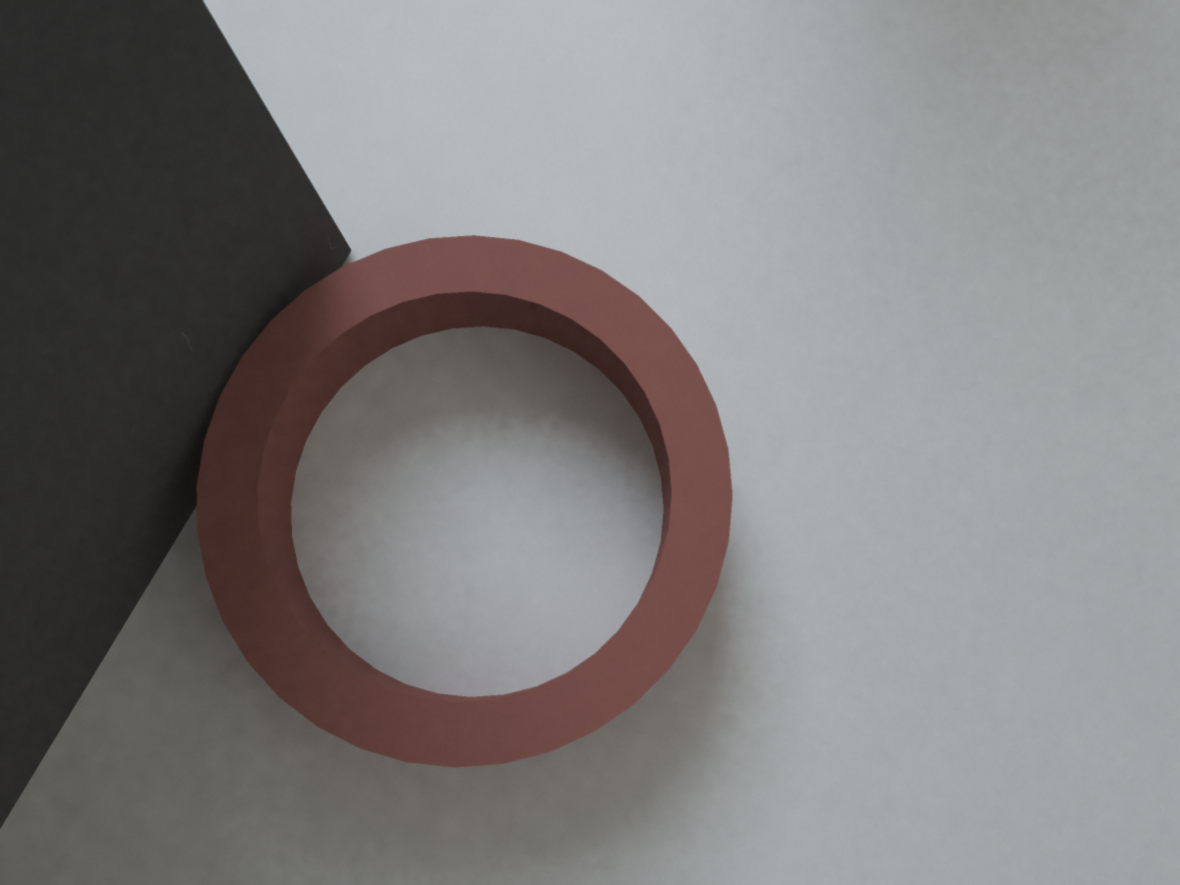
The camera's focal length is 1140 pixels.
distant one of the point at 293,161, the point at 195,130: point at 293,161
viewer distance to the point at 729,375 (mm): 239
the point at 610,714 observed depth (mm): 203
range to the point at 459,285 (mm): 217
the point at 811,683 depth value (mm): 227
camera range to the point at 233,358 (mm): 214
